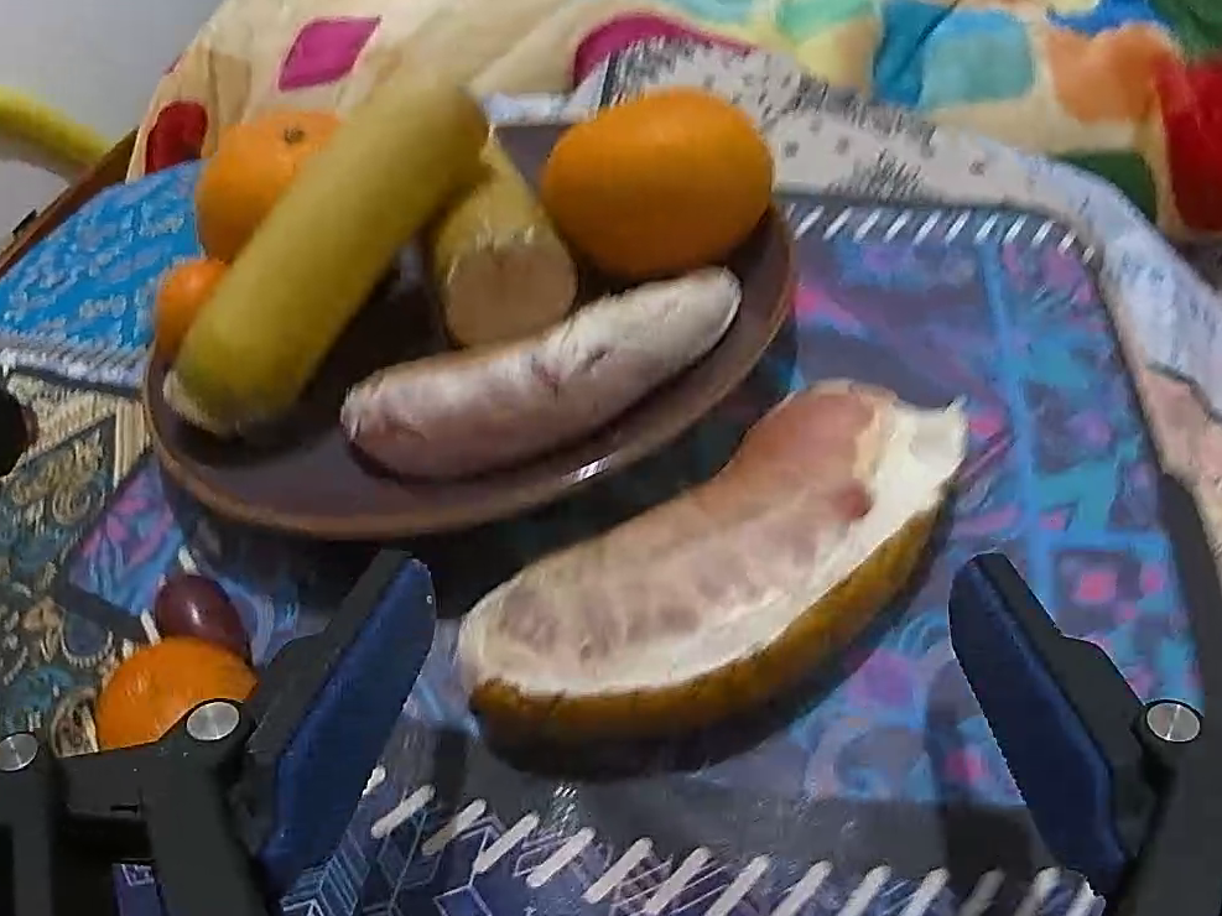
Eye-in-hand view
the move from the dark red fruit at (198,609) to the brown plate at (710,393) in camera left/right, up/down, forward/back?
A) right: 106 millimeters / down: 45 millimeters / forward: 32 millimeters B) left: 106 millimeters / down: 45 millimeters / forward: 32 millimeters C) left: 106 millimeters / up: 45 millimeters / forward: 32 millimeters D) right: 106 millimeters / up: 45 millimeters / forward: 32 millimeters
D

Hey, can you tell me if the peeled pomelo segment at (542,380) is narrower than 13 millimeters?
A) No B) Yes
A

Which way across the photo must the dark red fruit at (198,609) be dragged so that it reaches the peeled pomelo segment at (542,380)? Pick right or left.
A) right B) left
A

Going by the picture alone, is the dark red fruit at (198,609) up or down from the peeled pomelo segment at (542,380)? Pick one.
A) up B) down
B

